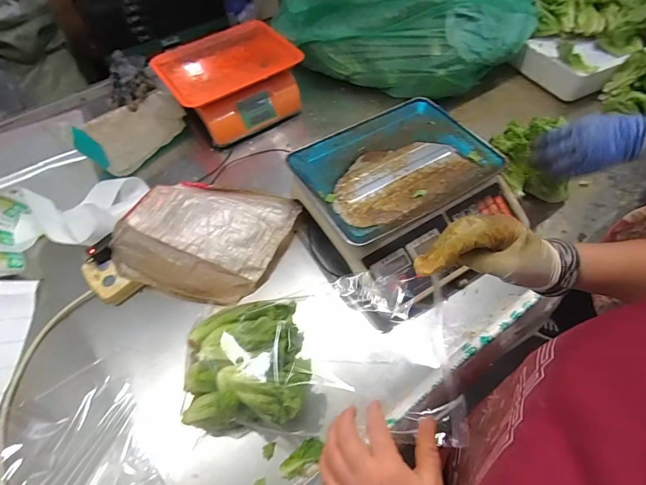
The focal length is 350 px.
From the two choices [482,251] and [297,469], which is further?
[297,469]

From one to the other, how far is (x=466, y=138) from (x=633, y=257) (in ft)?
1.171

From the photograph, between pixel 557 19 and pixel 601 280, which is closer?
pixel 601 280

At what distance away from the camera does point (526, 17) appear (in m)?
0.800

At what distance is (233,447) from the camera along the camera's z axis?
0.485 metres

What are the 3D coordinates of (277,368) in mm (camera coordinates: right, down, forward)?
(-57, 159, 436)

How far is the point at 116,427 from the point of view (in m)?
0.502

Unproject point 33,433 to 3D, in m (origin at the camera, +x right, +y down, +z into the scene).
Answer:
(-0.410, 0.270, 0.489)

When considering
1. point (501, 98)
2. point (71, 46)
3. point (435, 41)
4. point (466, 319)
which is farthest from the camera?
point (71, 46)

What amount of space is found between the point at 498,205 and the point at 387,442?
45.5cm

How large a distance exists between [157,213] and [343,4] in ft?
2.200

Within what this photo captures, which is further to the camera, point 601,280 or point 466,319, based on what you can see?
point 466,319

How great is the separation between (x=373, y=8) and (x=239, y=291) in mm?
725

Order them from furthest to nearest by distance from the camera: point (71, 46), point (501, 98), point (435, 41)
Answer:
point (71, 46) → point (501, 98) → point (435, 41)

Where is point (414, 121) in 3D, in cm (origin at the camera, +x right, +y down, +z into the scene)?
(17.9, -23.7, 67.7)

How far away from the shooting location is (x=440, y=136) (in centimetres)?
65.1

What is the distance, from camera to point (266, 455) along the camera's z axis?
0.460 metres

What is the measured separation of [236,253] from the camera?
1.969 feet

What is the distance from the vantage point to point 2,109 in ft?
3.350

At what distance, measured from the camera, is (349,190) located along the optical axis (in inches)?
23.11

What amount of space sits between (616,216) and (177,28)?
5.507ft

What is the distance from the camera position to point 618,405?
0.637 ft

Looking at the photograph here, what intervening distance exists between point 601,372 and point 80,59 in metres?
1.978
